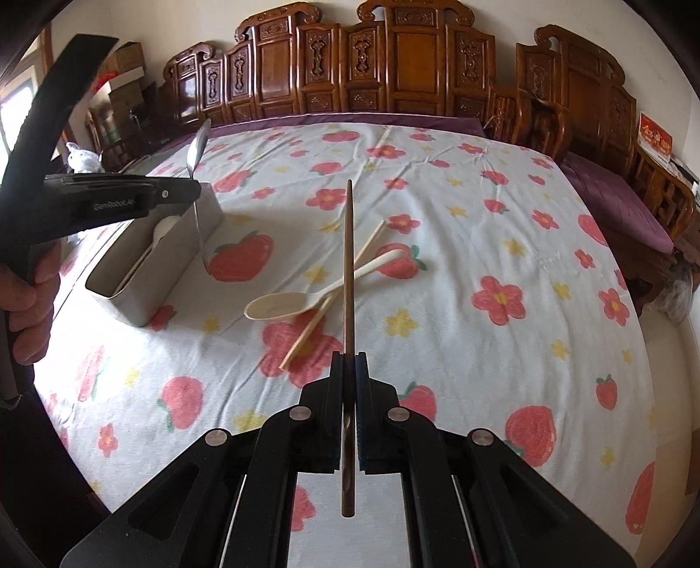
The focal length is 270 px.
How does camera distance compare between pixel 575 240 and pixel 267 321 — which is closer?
pixel 267 321

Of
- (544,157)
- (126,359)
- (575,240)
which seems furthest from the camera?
(544,157)

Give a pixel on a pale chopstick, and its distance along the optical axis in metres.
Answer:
[332, 296], 0.233 metres

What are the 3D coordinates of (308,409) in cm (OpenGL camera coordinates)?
(-1.3, -3.7, -8.0)

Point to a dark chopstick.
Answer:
(348, 261)

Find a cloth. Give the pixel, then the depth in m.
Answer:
(481, 218), 0.290 m

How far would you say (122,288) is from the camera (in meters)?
0.271

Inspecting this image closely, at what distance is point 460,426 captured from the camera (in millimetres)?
157

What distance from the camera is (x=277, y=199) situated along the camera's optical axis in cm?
34.7

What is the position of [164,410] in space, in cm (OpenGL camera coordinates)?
(-15.7, -9.8, -17.5)

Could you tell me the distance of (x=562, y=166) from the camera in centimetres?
55.6

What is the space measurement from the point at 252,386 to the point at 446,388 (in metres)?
0.144

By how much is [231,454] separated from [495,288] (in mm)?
241

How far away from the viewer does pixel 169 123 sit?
128.7cm

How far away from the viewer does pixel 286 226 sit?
0.305 meters

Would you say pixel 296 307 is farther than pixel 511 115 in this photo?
No

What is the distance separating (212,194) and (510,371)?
37.9cm

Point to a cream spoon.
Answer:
(281, 304)

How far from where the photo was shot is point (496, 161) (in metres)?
0.398

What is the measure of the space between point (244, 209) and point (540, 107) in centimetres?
84.9

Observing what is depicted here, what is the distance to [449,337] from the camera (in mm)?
200
